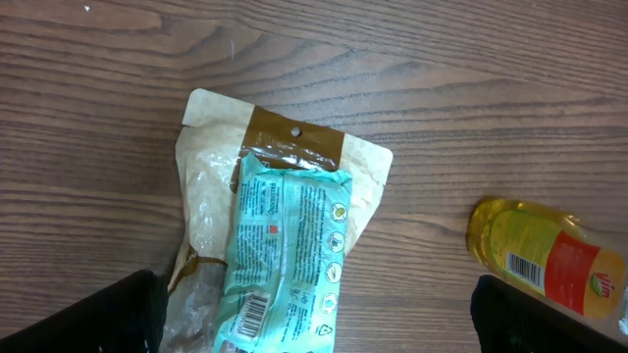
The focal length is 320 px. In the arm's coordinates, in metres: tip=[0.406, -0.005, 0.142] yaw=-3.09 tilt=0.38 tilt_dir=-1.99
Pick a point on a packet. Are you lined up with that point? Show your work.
Packet: at (286, 246)
Spot straight below the gripper: (283, 210)
Offset right in the picture ≈ 0.002 m
Offset up in the picture ≈ -0.023 m
Picture right, in the arm's axes = (cos(yaw), sin(yaw)) = (cos(-3.09), sin(-3.09)) = (-0.999, -0.052)
Picture up, in the arm's axes = (-sin(yaw), cos(yaw)) = (0.052, -0.999)
Move = offset right · picture right + offset up · picture up = 0.002 · (-0.999, -0.052) + (-0.023) · (0.052, -0.999) = (-0.003, 0.023) m
New position = tip + move = (0.406, -0.005) + (-0.003, 0.023) = (0.403, 0.018) m
Length of the move = √((-0.003)² + 0.023²) = 0.023 m
Lined up (within 0.02 m)? 0.023 ≥ 0.02, so no
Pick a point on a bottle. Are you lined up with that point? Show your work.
Bottle: at (545, 259)
Spot straight below the gripper: (283, 210)
Offset right in the picture ≈ 0.174 m
Offset up in the picture ≈ -0.036 m
Picture right, in the arm's axes = (cos(yaw), sin(yaw)) = (cos(-3.09), sin(-3.09)) = (-0.999, -0.052)
Picture up, in the arm's axes = (-sin(yaw), cos(yaw)) = (0.052, -0.999)
Move = offset right · picture right + offset up · picture up = 0.174 · (-0.999, -0.052) + (-0.036) · (0.052, -0.999) = (-0.176, 0.027) m
New position = tip + move = (0.406, -0.005) + (-0.176, 0.027) = (0.230, 0.022) m
Length of the move = √((-0.176)² + 0.027²) = 0.178 m
Lined up (within 0.02 m)? 0.178 ≥ 0.02, so no
